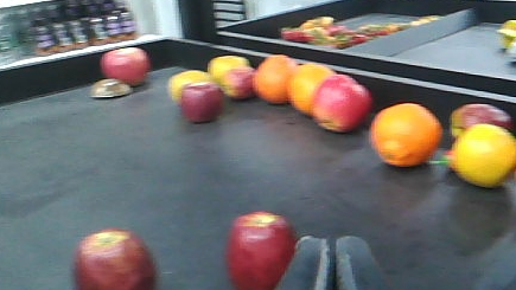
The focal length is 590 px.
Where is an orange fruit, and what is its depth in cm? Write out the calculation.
Pixel: (406, 130)
Edges: (370, 134), (441, 134)
Size in pixels = 441 − 370 = 71 px
True size ≈ 10.0 cm
Depth = focal length × true size / size in pixels = 590 × 10.0 / 71 = 83.1 cm
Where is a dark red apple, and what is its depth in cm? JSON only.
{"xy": [115, 269], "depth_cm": 52.1}
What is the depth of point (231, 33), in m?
1.520
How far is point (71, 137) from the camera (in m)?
1.028
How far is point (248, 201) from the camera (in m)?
0.768
